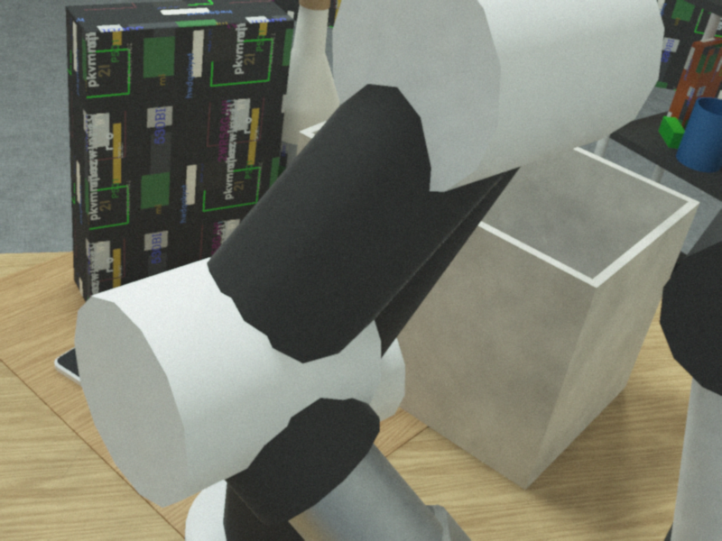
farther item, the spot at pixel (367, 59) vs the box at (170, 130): the box at (170, 130)
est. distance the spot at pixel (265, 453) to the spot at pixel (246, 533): 270 millimetres
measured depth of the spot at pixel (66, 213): 2417 millimetres
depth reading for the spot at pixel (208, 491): 739 millimetres
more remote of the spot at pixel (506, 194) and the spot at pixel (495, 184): the spot at pixel (506, 194)
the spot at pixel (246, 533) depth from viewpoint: 677 millimetres
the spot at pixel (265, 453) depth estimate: 431 millimetres
